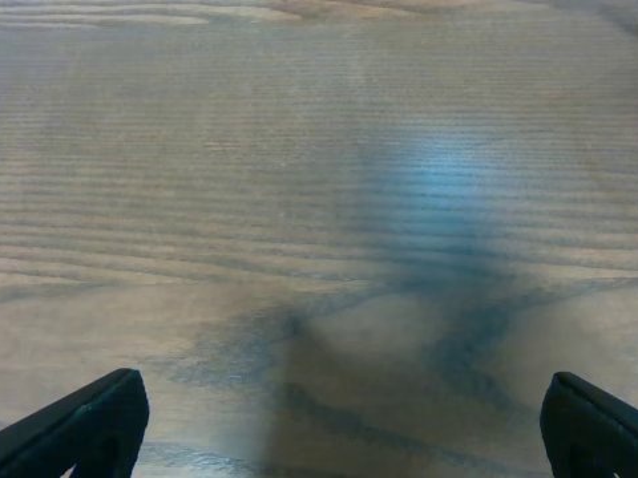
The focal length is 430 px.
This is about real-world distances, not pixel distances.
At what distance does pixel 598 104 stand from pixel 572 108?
0.015m

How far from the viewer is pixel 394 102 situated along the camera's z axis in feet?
0.774

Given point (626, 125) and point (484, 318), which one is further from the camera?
point (626, 125)

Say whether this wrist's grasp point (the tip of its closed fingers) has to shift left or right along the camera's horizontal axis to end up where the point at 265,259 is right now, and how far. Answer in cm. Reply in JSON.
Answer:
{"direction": "left", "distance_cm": 2.8}

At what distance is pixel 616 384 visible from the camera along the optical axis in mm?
166

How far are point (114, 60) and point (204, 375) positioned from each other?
201 millimetres

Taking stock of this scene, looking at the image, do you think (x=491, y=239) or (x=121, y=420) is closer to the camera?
(x=121, y=420)

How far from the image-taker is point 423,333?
181 mm

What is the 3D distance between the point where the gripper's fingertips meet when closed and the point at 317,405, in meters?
0.085

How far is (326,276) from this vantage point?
19.6cm

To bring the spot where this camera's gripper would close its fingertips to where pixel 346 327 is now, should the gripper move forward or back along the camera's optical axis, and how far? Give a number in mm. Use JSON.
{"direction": "forward", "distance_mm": 91}

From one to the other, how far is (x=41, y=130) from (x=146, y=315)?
133 mm

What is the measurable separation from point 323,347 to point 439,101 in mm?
146

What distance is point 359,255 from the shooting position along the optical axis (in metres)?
0.199

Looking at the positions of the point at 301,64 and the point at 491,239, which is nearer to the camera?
the point at 491,239

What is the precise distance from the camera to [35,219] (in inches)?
8.76

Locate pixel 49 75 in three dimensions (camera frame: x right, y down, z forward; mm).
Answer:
(-162, -99, 266)

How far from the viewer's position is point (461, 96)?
235 mm

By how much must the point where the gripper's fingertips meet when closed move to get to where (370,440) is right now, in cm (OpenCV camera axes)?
(1.7, 4.4, 7.1)

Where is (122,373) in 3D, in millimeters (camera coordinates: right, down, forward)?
(-40, 28, 91)

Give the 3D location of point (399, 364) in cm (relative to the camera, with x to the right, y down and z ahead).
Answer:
(3.3, 5.2, 17.7)

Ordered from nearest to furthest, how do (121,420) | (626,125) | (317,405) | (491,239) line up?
1. (121,420)
2. (317,405)
3. (491,239)
4. (626,125)

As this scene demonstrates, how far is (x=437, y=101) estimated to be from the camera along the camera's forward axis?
234 millimetres

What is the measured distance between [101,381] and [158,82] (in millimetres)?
214

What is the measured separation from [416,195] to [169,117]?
0.143 m

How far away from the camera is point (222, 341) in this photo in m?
0.188

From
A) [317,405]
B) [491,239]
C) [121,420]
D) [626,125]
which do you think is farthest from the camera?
[626,125]
